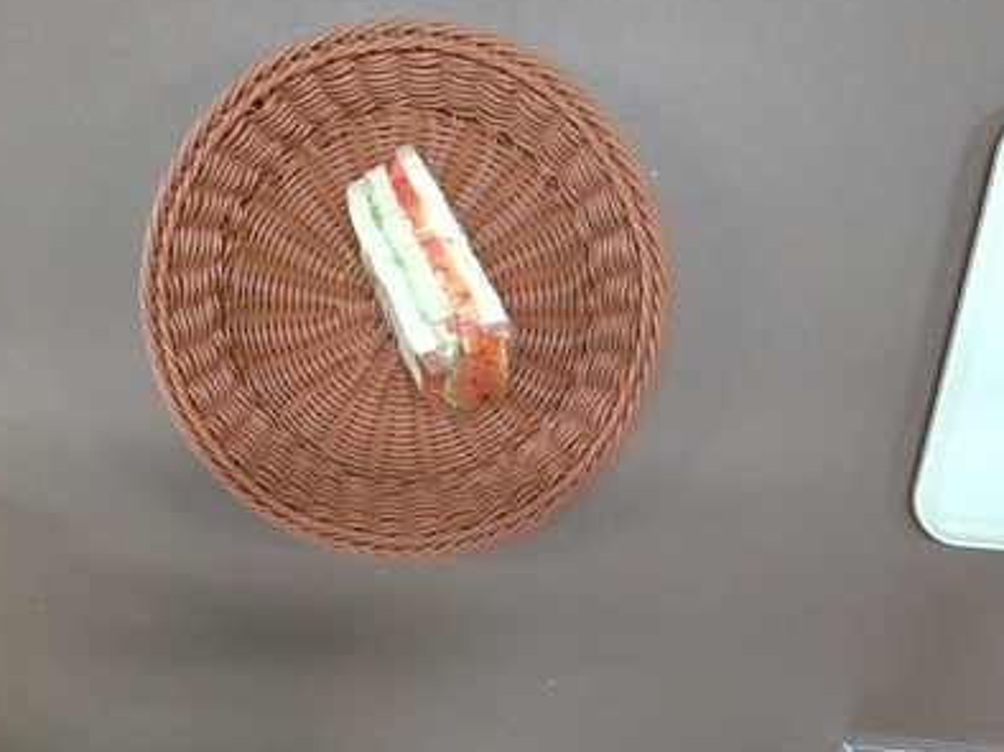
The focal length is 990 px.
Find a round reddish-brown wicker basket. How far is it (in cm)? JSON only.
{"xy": [289, 386], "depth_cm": 61.0}
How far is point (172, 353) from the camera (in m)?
0.57
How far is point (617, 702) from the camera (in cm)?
67.4
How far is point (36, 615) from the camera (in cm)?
67.4
